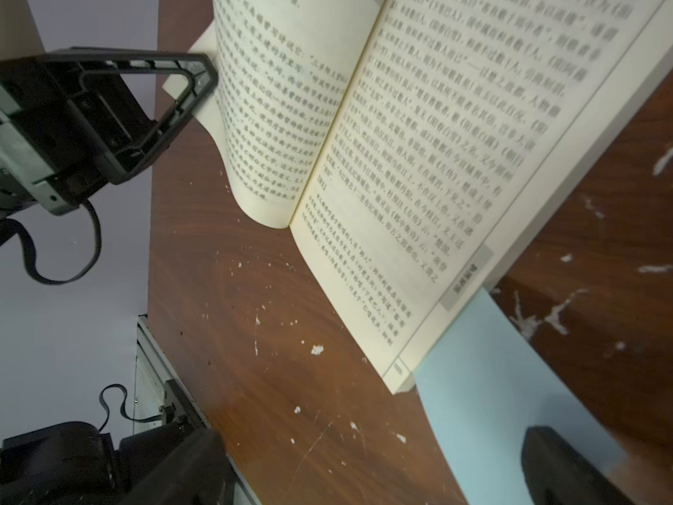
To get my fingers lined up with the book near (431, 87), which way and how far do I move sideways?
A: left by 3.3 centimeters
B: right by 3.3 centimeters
B
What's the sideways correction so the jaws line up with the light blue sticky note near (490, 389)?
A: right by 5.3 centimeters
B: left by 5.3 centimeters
A
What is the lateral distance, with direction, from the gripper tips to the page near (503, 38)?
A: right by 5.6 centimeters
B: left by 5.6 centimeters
A
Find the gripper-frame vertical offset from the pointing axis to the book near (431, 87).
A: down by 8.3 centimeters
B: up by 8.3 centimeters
B
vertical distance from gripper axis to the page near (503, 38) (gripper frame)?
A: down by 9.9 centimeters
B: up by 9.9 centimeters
B
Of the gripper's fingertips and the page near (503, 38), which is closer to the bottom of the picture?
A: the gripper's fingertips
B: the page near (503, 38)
A
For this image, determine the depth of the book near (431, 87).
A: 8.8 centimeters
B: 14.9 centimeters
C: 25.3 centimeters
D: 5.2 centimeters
B
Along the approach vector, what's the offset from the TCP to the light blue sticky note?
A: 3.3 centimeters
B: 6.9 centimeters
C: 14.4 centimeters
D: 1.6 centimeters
A
